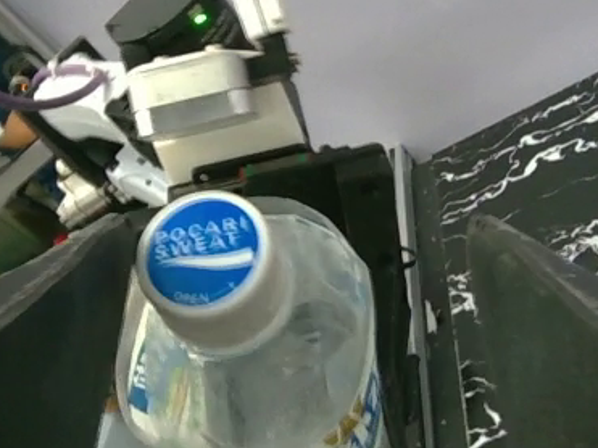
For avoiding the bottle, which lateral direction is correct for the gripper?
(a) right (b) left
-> (a)
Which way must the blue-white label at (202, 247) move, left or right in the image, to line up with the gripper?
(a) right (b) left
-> (a)
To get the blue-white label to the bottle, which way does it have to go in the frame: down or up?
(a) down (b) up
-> (a)
